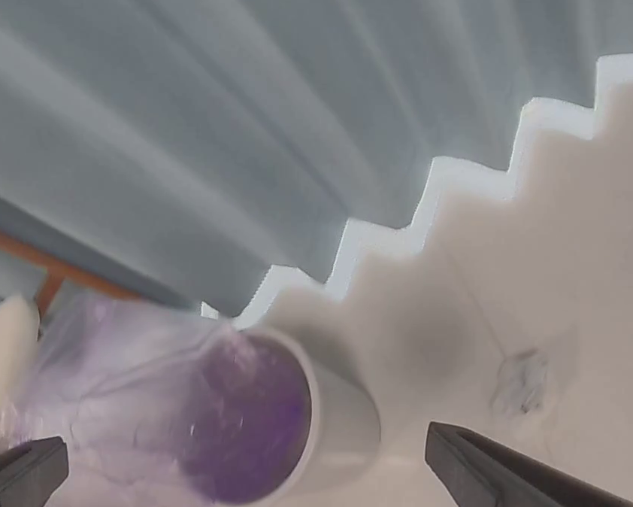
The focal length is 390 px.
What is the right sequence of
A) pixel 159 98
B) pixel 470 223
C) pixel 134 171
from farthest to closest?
pixel 470 223 > pixel 134 171 > pixel 159 98

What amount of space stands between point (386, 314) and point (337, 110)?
349mm

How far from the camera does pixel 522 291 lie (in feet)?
1.841

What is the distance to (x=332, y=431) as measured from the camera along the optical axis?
0.412m

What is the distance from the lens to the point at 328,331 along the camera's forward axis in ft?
2.322

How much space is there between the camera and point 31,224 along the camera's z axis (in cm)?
53.6

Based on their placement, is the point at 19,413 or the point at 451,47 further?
the point at 451,47

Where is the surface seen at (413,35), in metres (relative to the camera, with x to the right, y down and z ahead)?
(0.130, -0.274, 0.459)

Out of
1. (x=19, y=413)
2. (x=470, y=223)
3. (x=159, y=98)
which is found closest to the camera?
(x=19, y=413)

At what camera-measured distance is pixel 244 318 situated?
0.811 metres

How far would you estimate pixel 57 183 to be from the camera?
1.544ft

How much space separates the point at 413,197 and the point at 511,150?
0.602 feet

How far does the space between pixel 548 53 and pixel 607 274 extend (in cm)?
34.0

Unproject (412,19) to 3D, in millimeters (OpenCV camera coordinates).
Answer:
(125, -282, 435)

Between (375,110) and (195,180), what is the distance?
0.268m

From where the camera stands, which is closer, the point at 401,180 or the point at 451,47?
the point at 451,47

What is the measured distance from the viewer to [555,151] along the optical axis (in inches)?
24.59

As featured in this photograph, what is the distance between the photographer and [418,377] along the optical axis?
1.919 ft

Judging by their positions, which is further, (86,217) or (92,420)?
(86,217)

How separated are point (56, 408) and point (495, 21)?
68.0 centimetres

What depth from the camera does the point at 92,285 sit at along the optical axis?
616mm

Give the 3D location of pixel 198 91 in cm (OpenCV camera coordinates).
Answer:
(-14.9, -21.2, 47.0)

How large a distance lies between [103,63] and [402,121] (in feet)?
1.428
